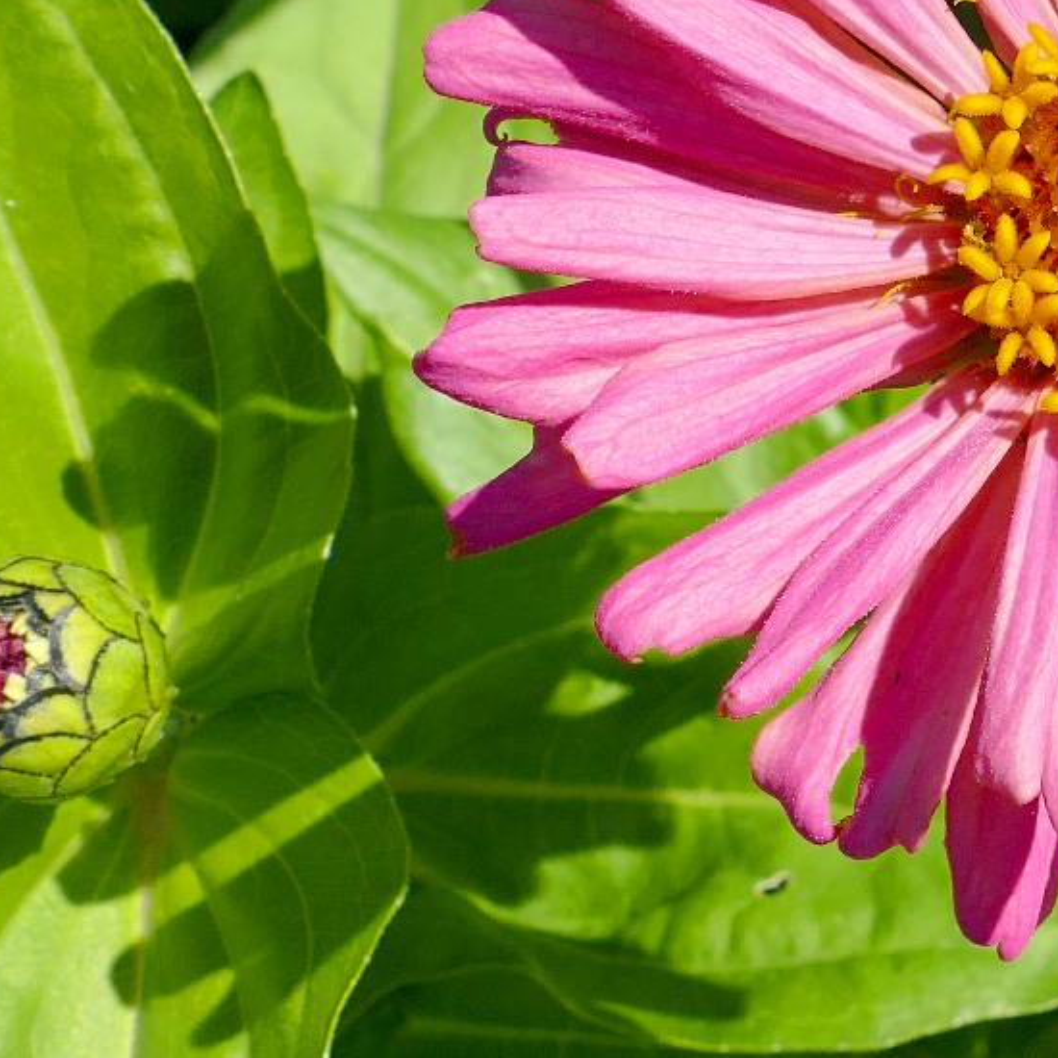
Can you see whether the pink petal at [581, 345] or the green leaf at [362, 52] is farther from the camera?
The green leaf is further away.
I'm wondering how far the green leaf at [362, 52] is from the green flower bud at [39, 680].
~8.4 cm
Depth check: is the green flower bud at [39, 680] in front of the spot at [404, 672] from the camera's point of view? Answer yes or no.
yes
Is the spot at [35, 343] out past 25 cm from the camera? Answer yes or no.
no
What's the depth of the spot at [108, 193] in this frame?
Maybe 17.6 cm.
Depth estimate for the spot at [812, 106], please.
15.7 cm.
